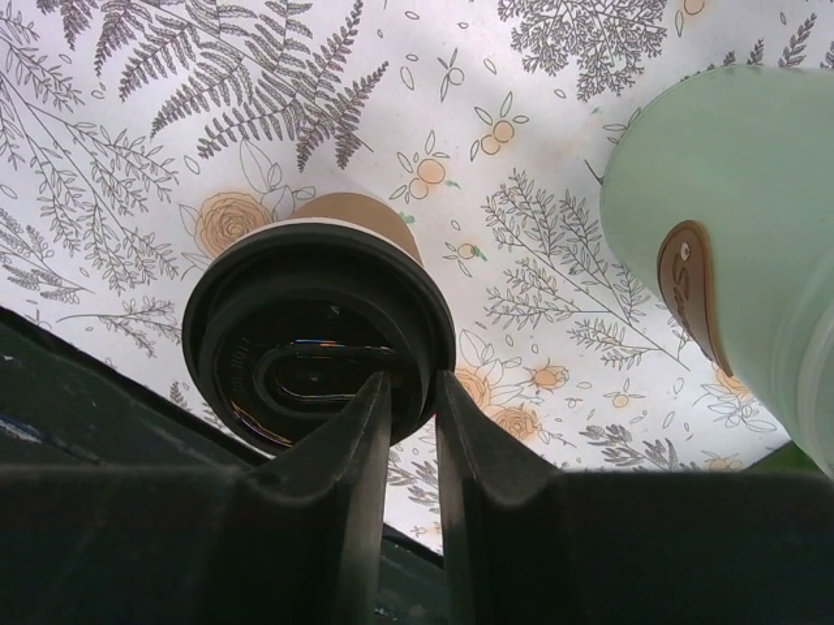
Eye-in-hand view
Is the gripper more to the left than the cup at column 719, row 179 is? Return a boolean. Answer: True
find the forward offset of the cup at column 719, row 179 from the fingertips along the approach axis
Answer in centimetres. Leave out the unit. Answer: 5.6
